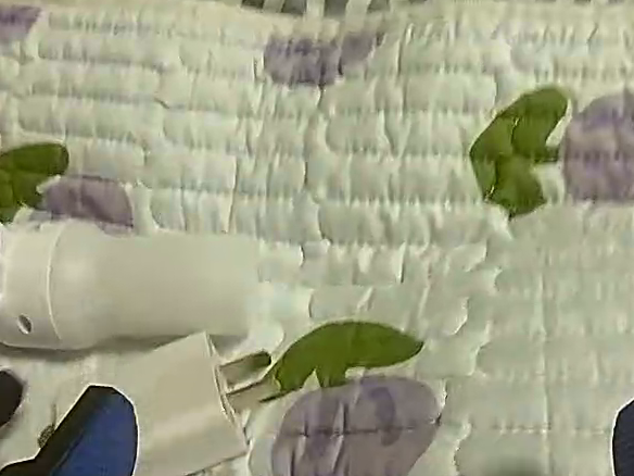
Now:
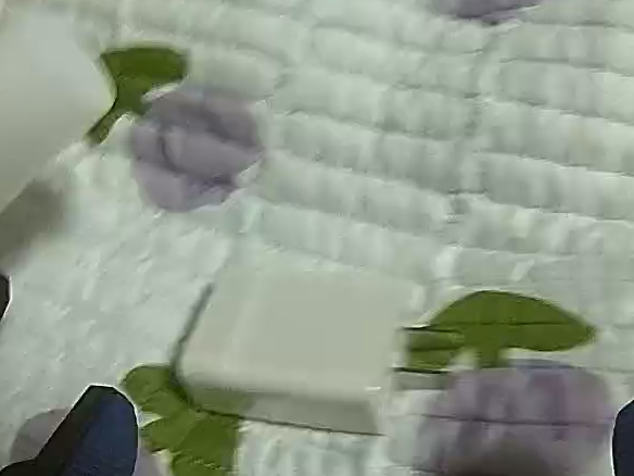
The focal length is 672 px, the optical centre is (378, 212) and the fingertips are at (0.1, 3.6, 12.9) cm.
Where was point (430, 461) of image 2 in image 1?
[285, 474]
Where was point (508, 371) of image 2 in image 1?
[347, 387]
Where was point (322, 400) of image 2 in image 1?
[195, 432]
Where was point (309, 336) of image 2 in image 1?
[178, 378]
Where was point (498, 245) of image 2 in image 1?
[344, 280]
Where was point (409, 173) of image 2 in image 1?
[263, 228]
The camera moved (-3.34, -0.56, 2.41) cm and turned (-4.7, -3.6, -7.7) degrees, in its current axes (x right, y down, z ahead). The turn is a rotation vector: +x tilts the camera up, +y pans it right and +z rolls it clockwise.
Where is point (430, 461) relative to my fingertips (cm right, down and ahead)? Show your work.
In image 1: (285, 474)
Lens distortion: too large to triangulate
Depth ≈ 15.2 cm
Right of the camera ≈ 1.2 cm
Down from the camera ≈ 5.9 cm
Offset = (right, down, depth) - fingertips = (1.2, 5.9, 15.2) - (0.1, 3.6, 12.9) = (1.1, 2.3, 2.3) cm
Between the fingers? no
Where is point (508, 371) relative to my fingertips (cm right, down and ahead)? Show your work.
In image 1: (347, 387)
Lens distortion: small
Corrected for the turn = (347, 387) rotated by (4.7, 3.6, 7.7) degrees = (370, 326)
Disparity in x = 370 - 508 = -138 px
Pixels from centre = 370 - 378 = -8 px
Depth = (focal length · move right - pixels from centre · move ahead) / disparity = (672 · (-3.34) - (-8) · 2.41) / (-138) = (-2244.48 - (-19.28)) / (-138) = -2225.2 / (-138) = 16.1 cm
Right of the camera = (x - centre x) · depth / focal length = (508 - 378) · 16.1 / 672 = 3.1 cm
Down from the camera = (y - centre y) · depth / focal length = (371 - 212) · 16.1 / 672 = 3.8 cm
Offset = (right, down, depth) - fingertips = (3.1, 3.8, 16.1) - (0.1, 3.6, 12.9) = (3.0, 0.2, 3.2) cm
Between the fingers? no
